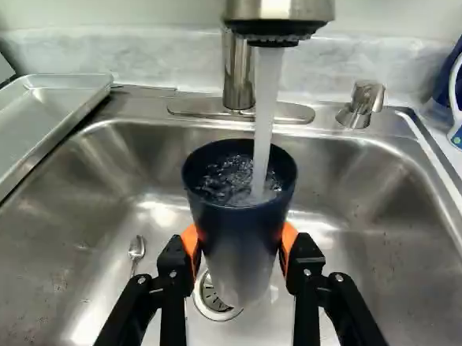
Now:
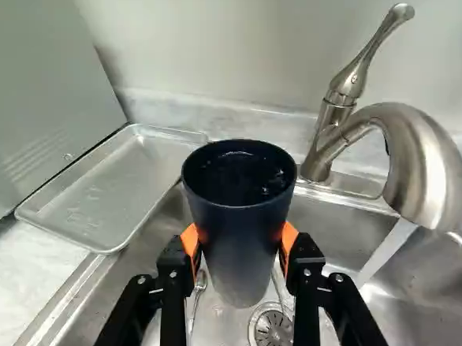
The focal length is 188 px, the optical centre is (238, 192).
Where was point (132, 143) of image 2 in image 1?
[26, 100]
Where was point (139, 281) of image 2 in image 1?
on the gripper
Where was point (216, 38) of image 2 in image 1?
out of view
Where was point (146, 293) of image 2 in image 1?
on the gripper
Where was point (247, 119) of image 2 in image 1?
[156, 47]
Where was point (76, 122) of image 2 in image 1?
out of view
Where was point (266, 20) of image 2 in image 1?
out of view
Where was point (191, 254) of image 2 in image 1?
on the gripper
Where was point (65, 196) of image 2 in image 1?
out of view
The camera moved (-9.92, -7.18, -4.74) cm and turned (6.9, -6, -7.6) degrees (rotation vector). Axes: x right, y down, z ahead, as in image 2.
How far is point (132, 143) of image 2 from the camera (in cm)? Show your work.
Same point in image 1: (26, 100)
Lens distortion: too large to triangulate
Depth by eye ≈ 48.8 cm
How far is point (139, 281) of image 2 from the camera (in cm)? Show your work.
Same point in image 1: it moves with the camera, so can't triangulate
Depth by eye ≈ 11.7 cm
